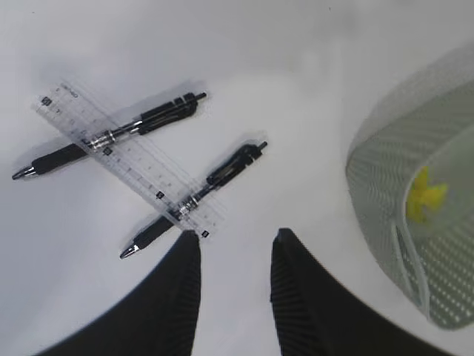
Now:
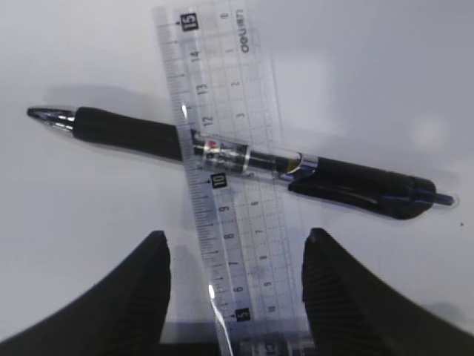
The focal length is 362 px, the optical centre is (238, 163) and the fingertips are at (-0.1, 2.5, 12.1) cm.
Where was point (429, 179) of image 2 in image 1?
[189, 92]
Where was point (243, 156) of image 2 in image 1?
[109, 135]
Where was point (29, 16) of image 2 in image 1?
out of view
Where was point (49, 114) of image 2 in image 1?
[20, 174]
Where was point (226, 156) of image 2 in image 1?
[102, 140]
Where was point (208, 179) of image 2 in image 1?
[103, 154]
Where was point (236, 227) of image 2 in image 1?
[129, 163]
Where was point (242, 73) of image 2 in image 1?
[82, 105]
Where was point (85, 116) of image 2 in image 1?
[37, 163]
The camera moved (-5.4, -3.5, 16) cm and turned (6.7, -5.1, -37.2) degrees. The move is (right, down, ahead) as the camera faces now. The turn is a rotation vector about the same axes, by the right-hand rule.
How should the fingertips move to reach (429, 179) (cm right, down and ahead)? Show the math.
Match in image 1: (189, 92)
Lens distortion: small
With the camera's turn undone = (189, 92) rotated by (-6.7, 5.1, 37.2) degrees = (258, 128)
Shift in x = 258 - 429 = -171 px
Pixels from centre = 258 - 238 = 20 px
Depth = (focal length * move right - pixels from centre * move ahead) / shift = (362 * (-5.4) - 20 * 16) / (-171) = (-1954.8 - 320) / (-171) = -2274.8 / (-171) = 13.3 cm
Right of the camera = (x - centre x) * depth / focal length = (429 - 238) * 13.3 / 362 = 7.0 cm
Down from the camera = (y - centre y) * depth / focal length = (179 - 163) * 13.3 / 362 = 0.6 cm
From the fingertips = (right, down, depth) - fingertips = (7.0, 0.6, 13.3) - (-0.1, 2.5, 12.1) = (7.1, -1.9, 1.2) cm
Between the fingers? no
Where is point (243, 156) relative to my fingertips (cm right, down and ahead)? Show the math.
Match in image 1: (109, 135)
Lens distortion: small
With the camera's turn undone = (109, 135) rotated by (-6.7, 5.1, 37.2) degrees = (172, 115)
Shift in x = 172 - 243 = -71 px
Pixels from centre = 172 - 238 = -66 px
Depth = (focal length * move right - pixels from centre * move ahead) / shift = (362 * (-5.4) - (-66) * 16) / (-71) = (-1954.8 - (-1056)) / (-71) = -898.8 / (-71) = 12.7 cm
Right of the camera = (x - centre x) * depth / focal length = (243 - 238) * 12.7 / 362 = 0.2 cm
Down from the camera = (y - centre y) * depth / focal length = (156 - 163) * 12.7 / 362 = -0.2 cm
From the fingertips = (right, down, depth) - fingertips = (0.2, -0.2, 12.7) - (-0.1, 2.5, 12.1) = (0.3, -2.7, 0.6) cm
Between the fingers? no
